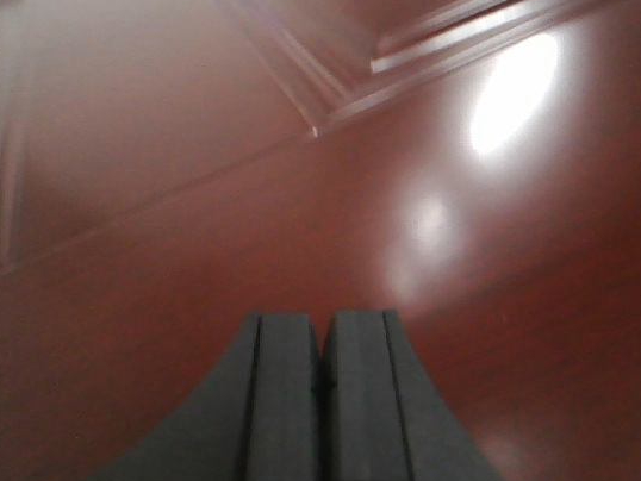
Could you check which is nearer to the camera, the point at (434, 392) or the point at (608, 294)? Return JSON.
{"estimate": "point at (434, 392)"}
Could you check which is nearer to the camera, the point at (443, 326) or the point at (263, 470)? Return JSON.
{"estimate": "point at (263, 470)"}
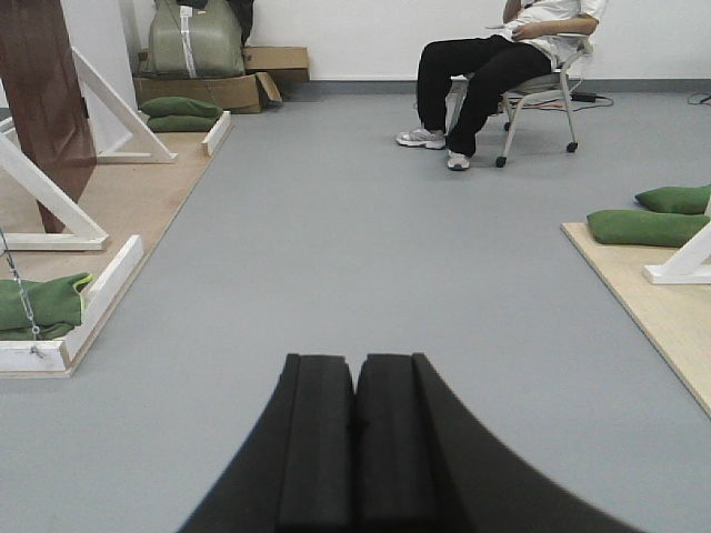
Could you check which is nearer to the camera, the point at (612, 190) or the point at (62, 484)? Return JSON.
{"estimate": "point at (62, 484)"}
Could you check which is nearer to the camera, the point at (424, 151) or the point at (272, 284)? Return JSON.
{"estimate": "point at (272, 284)"}
